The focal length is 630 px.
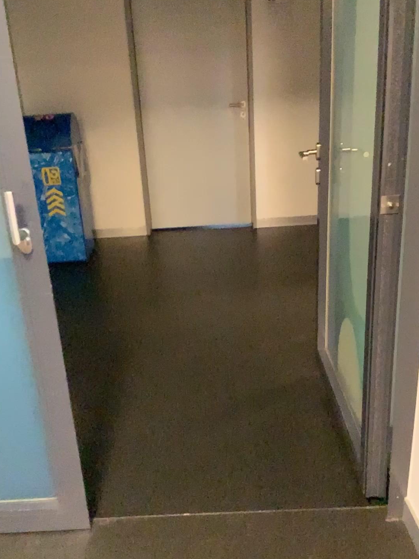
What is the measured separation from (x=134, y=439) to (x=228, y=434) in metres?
0.38

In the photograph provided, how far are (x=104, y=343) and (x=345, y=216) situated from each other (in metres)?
1.52

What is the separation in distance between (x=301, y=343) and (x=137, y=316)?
103 cm

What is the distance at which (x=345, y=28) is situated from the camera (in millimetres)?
2458

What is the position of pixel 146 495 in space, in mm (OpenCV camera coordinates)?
(-222, 757, 2170)

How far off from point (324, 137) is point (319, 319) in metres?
0.85

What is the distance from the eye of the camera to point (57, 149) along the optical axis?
4597 mm

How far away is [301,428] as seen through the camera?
8.39 feet

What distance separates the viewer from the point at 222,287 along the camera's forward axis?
4.15 meters

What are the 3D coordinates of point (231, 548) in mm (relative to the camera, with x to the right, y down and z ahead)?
(66, 828, 1912)

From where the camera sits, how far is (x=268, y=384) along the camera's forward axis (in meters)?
2.93

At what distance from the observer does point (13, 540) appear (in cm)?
198

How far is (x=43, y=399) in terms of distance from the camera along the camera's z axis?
1848mm

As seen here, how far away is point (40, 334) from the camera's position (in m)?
1.75

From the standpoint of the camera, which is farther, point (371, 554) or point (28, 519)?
point (28, 519)

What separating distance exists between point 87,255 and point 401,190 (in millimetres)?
3513

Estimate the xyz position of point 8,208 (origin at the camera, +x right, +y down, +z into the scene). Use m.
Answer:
(-0.53, -0.19, 1.63)

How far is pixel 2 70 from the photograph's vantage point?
58.9 inches

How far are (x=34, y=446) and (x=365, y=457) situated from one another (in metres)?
1.08
